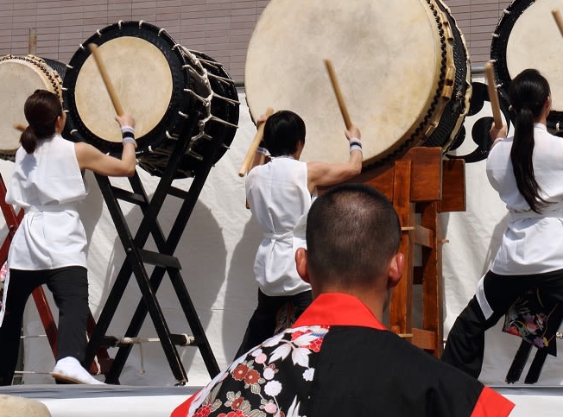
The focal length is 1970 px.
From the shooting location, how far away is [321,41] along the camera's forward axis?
21.8 feet

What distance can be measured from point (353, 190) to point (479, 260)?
15.0 ft

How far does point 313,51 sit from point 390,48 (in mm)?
378

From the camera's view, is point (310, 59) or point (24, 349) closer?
point (310, 59)

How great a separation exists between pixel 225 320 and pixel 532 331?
2.16 metres

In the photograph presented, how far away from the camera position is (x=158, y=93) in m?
6.99

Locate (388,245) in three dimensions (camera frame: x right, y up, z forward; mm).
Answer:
(137, -48, 2544)

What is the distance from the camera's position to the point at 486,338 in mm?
7125

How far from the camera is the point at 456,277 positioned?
7.22m

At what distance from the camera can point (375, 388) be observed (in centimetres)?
224

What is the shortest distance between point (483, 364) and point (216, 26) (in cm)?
294

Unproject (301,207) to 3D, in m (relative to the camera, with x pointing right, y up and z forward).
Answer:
(0.06, 0.00, 5.87)

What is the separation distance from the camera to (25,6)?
997 cm

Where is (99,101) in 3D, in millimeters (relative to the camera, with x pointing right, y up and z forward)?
(-657, 387, 7153)

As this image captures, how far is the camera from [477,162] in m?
7.26

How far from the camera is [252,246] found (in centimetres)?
766

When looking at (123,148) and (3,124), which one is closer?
(123,148)

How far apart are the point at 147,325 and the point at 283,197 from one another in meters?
2.20

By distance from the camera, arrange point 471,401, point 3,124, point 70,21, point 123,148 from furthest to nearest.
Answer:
1. point 70,21
2. point 3,124
3. point 123,148
4. point 471,401

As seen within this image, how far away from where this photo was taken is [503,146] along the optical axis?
5.70 m

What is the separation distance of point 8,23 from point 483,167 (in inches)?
140

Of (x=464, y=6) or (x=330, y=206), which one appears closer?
(x=330, y=206)

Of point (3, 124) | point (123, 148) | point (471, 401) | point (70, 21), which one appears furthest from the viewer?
point (70, 21)
